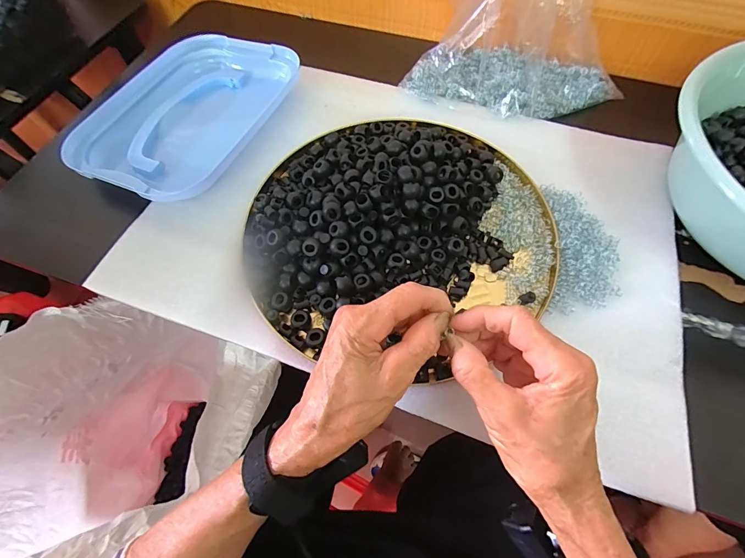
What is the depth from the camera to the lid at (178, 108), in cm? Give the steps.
Opposite edges: (62, 160), (298, 58)
Actual size across the view ≈ 31.6 cm
Size in the image = √((298 - 62)² + (160 - 58)²) = 257 px
Focal length ≈ 360 px
Distance = focal length · actual size / size in the image = 360 · 31.6 / 257 = 44.3 cm
